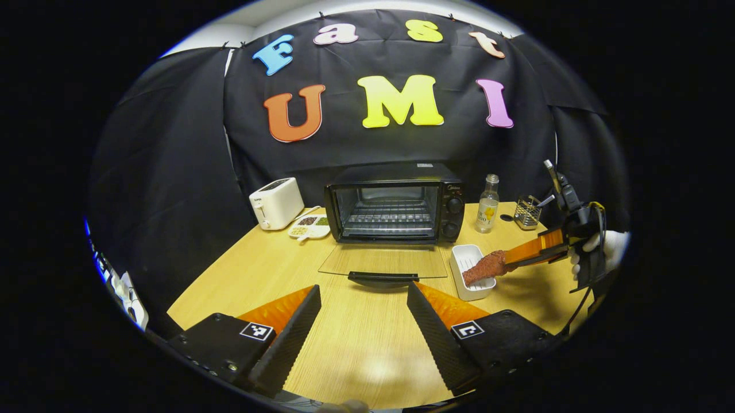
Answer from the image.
Query: what depth is the food near 487,267 at
Use inches. Tell me briefly.
Result: Looks like 10.3 inches.
Query: How far away from the viewer does the wooden table near 356,344 sit? Use inches. Answer in a sentence.
Result: The depth is 8.5 inches.
Query: Distance of the door handle near 383,277 from the lens? Use inches. Answer in a sentence.
Result: Its depth is about 12.3 inches.
Query: What's the camera's distance to the black electric oven near 395,203? Use inches. Tell me briefly.
Result: Looks like 23.7 inches.
Query: the depth at the surface at 312,150? Use inches. Answer in a sentence.
Result: It's 28.4 inches away.
Query: Give me the range from the camera to the white toaster near 276,202. Use inches. Answer in a sentence.
Result: The camera is 22.5 inches from the white toaster near 276,202.
